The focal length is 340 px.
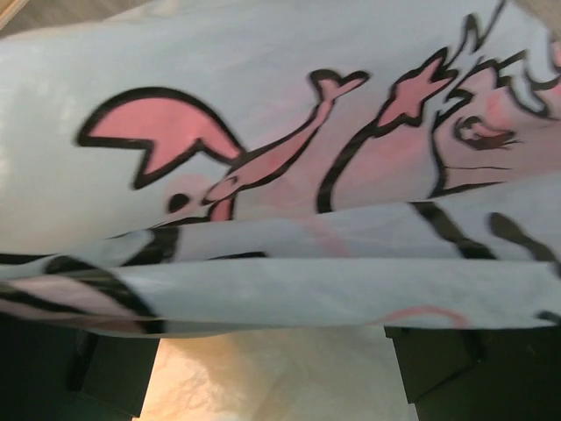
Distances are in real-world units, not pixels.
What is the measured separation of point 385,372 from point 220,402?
0.336 ft

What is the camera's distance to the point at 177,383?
0.20 metres

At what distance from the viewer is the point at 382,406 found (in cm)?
21.4

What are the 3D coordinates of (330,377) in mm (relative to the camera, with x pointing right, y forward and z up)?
(31, 216, -106)

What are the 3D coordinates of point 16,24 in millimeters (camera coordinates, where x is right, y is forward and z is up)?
(-159, 203, 110)

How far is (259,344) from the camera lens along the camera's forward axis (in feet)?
0.71

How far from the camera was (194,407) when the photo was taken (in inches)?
7.97

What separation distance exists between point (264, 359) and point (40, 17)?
24.6cm

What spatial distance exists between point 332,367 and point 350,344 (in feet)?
0.06

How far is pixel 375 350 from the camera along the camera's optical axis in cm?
21.1

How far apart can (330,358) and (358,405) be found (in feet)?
0.12

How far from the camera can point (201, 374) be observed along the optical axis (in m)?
0.21

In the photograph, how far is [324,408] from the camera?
0.709 ft

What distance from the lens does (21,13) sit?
0.20m

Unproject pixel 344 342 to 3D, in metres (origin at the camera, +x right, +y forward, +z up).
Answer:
(0.039, 0.213, -0.082)

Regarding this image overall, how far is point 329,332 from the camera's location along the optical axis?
0.21 m

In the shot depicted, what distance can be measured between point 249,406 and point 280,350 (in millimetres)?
37
